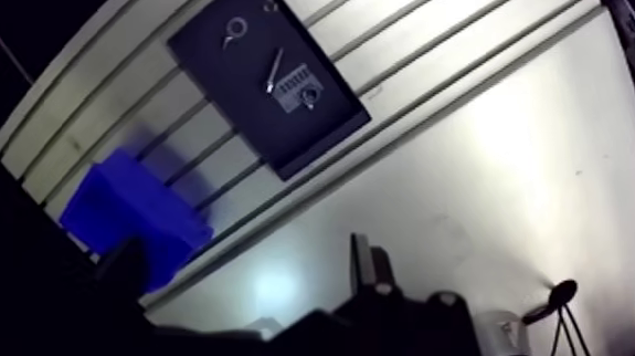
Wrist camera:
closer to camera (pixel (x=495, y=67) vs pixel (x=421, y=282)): pixel (x=495, y=67)
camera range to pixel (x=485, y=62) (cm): 47.1
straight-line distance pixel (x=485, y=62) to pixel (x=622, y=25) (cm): 22.3
